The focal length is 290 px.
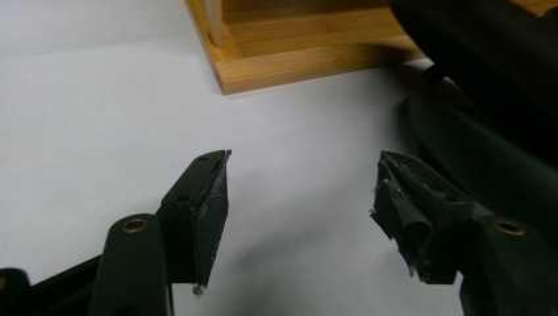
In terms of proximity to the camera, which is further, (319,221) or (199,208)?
(319,221)

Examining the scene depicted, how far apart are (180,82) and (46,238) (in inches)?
4.22

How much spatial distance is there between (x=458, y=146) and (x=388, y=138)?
3.6 centimetres

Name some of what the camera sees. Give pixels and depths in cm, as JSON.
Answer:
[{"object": "sandal", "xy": [486, 112], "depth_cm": 14.7}]

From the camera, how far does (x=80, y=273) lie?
6.1cm

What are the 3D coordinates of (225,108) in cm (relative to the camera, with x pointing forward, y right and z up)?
(17.0, -3.2, 2.9)

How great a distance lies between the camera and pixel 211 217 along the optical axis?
3.19 inches

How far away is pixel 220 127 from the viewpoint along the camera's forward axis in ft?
0.531

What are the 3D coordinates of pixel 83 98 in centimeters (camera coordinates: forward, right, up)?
(16.3, -11.2, 3.4)

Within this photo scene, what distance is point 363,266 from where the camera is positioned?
0.126 meters

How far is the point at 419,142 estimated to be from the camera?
0.173 metres

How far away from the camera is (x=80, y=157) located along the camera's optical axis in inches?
5.53

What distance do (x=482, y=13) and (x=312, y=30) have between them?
0.117 m

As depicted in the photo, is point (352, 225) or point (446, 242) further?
point (352, 225)

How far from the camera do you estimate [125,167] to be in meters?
0.140

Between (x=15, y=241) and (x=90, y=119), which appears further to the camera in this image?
(x=90, y=119)

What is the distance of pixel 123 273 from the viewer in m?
0.054

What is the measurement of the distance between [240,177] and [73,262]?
0.253 ft
